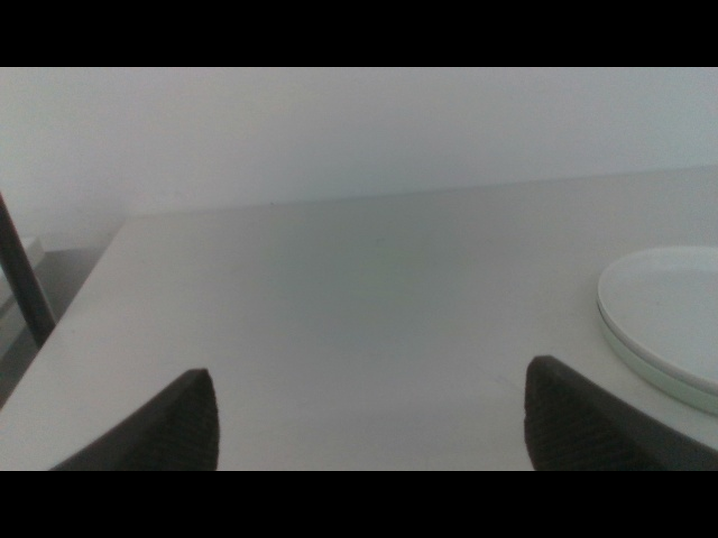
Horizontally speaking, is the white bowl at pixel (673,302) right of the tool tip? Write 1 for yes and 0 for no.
1

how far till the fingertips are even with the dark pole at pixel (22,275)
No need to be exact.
27 centimeters

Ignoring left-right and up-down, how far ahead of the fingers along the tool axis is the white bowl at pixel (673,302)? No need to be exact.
28 centimeters

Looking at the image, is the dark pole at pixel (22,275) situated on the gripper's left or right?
left

